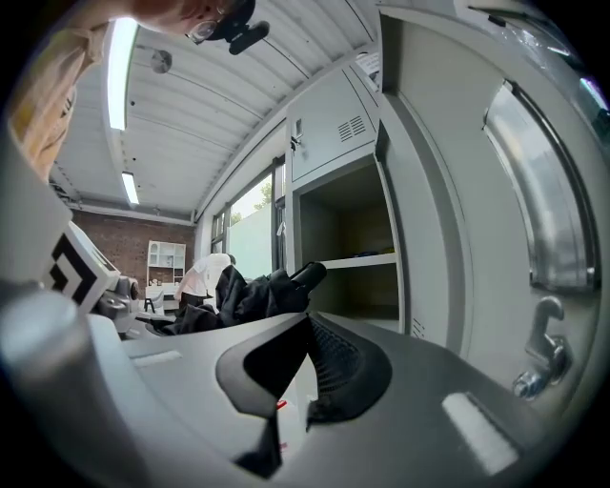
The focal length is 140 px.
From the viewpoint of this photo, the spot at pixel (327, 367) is 76 millimeters away.
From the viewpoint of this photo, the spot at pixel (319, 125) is 352 millimeters away.
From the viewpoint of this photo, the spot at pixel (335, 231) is 605 millimeters away.
